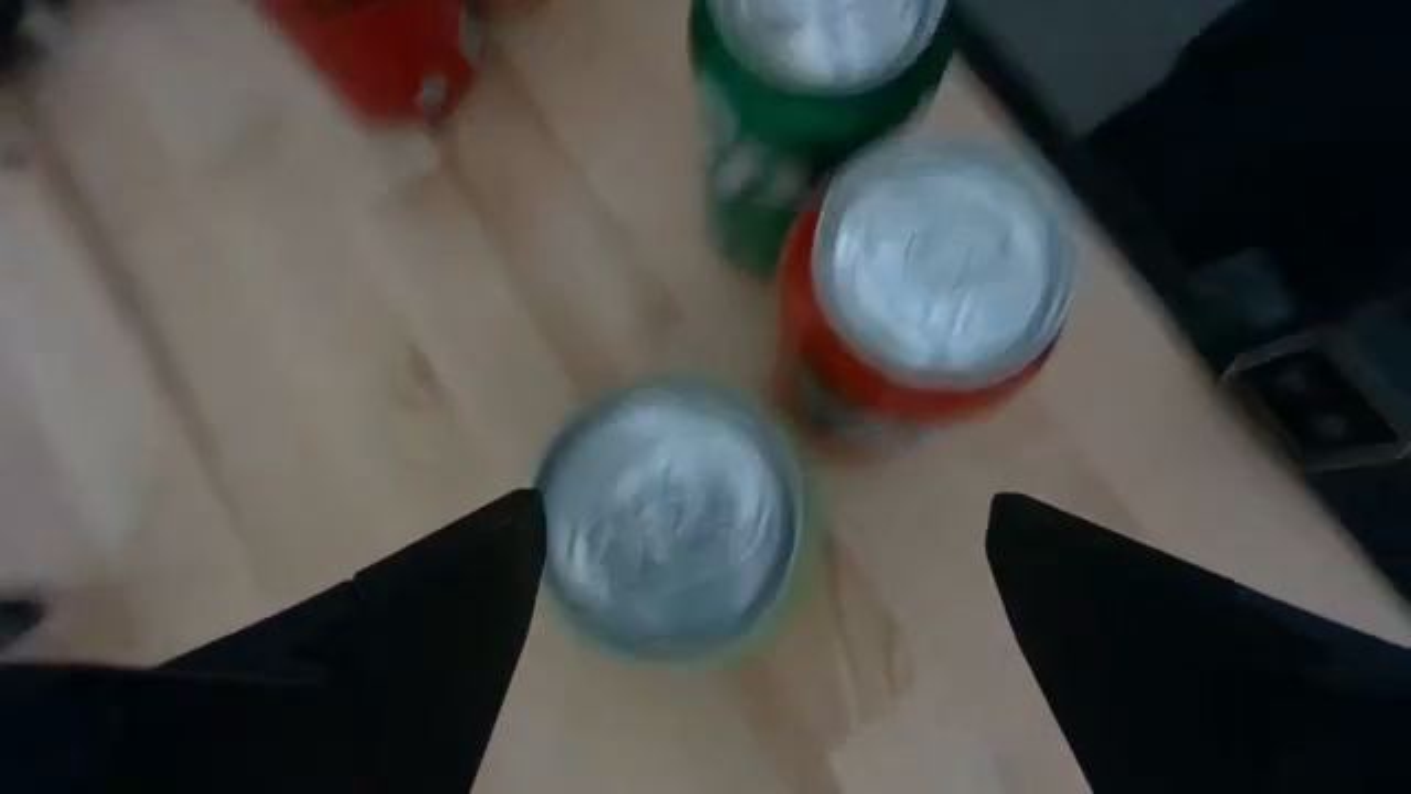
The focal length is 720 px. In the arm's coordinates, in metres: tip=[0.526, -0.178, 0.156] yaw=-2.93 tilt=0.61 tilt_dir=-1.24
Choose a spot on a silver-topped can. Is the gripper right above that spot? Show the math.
Silver-topped can: pixel (669, 519)
Spot straight below the gripper: (776, 540)
Error right in the picture: about -0.020 m
Error up in the picture: about 0.003 m
Picture right, in the arm's axes = (cos(yaw), sin(yaw)) = (cos(-2.93), sin(-2.93)) = (-0.978, -0.210)
Picture up, in the arm's axes = (-sin(yaw), cos(yaw)) = (0.210, -0.978)
Move = error right * picture right + error up * picture up = -0.020 * (-0.978, -0.210) + 0.003 * (0.210, -0.978) = (0.020, 0.001) m
Goal = tip + move = (0.526, -0.178) + (0.020, 0.001) = (0.546, -0.177) m
Distance to move = sqrt(0.020^2 + 0.001^2) = 0.02002 m
Lined up (within 0.02 m)? 0.02002 >= 0.02, so no
